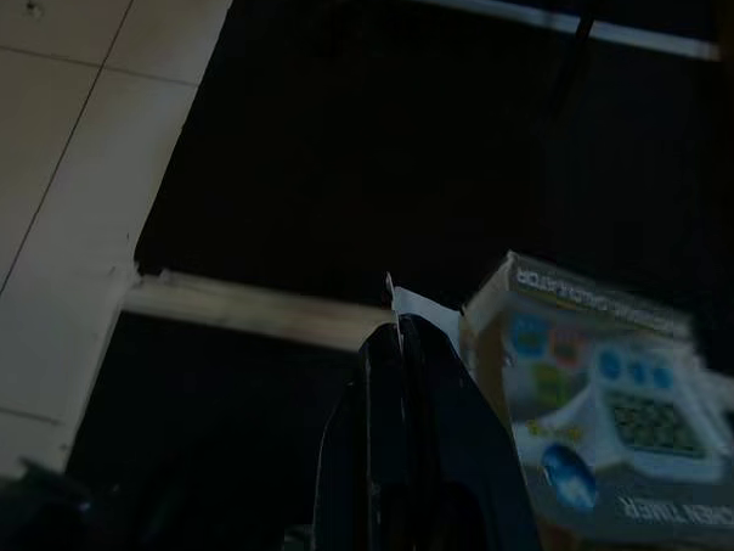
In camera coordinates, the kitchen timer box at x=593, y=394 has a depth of 133 mm.
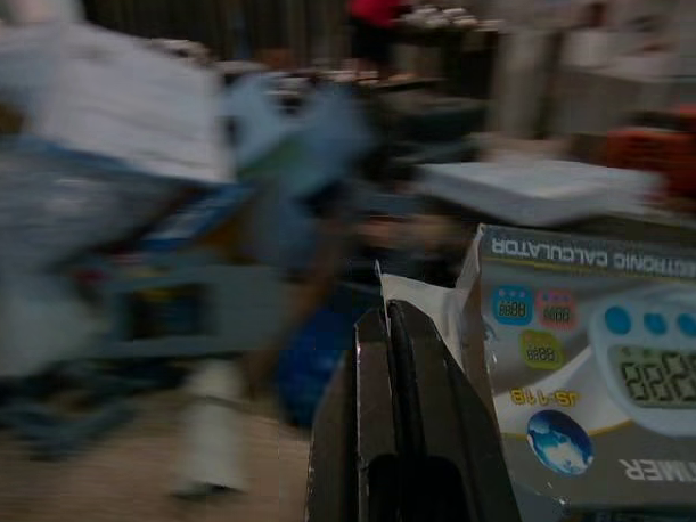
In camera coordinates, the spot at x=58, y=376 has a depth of 213 mm.
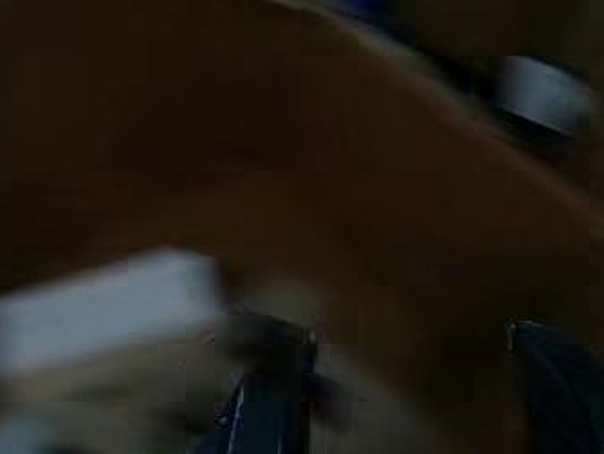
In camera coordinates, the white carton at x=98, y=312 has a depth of 332 mm.
